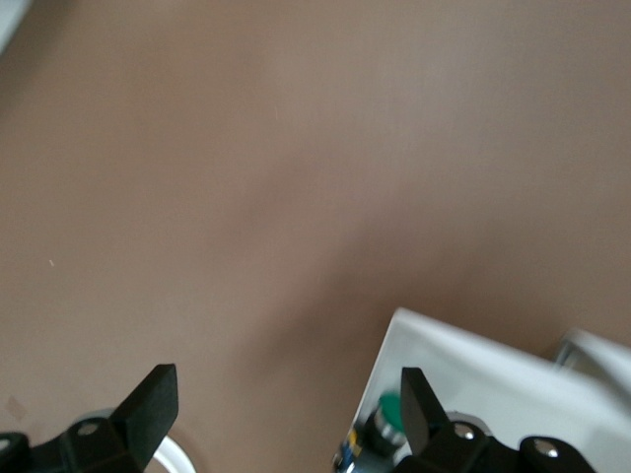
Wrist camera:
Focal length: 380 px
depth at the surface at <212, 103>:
38 centimetres
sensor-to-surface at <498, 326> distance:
35 centimetres
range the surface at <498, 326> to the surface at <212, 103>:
35 centimetres
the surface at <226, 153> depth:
38 centimetres
